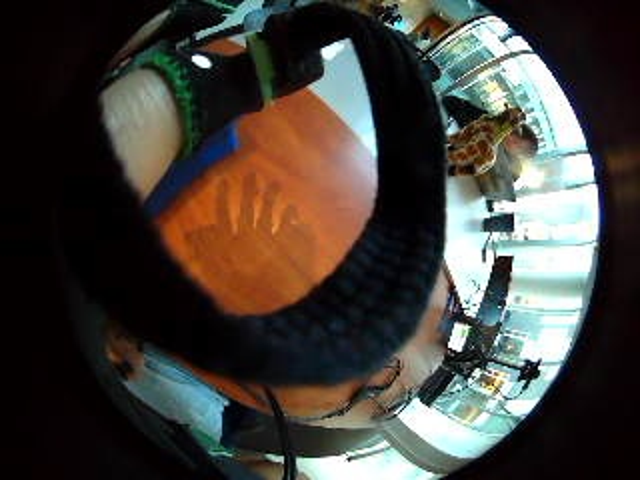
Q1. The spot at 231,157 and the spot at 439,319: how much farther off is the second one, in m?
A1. around 0.164 m

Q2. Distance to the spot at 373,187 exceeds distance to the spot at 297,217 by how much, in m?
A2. around 0.057 m

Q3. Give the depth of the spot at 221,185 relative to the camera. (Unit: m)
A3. around 0.208 m

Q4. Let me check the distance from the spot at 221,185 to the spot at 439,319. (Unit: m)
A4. around 0.661 m

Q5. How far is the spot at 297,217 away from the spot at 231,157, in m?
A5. around 0.152 m

